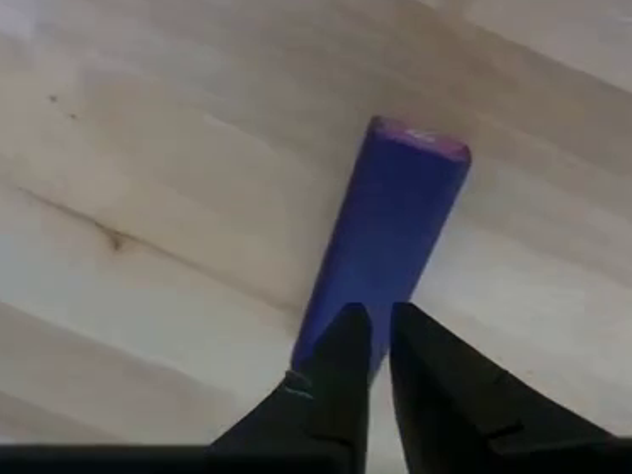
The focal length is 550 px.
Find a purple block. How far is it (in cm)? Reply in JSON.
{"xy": [413, 162], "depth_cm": 12.5}
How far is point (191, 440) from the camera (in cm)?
21.0
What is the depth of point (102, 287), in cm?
17.8
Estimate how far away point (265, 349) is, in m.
0.179
